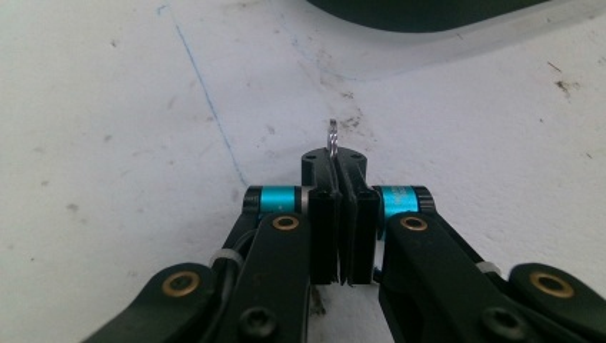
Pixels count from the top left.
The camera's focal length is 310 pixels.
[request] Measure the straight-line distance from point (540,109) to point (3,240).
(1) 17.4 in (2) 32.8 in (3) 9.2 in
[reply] 3
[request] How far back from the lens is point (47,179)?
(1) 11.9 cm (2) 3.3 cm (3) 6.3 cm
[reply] 1
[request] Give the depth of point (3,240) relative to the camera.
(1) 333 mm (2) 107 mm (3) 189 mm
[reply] 2
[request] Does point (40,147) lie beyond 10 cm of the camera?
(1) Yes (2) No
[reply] 1
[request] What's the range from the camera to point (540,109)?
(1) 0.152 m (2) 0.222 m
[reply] 1
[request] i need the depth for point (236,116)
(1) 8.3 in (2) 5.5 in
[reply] 2
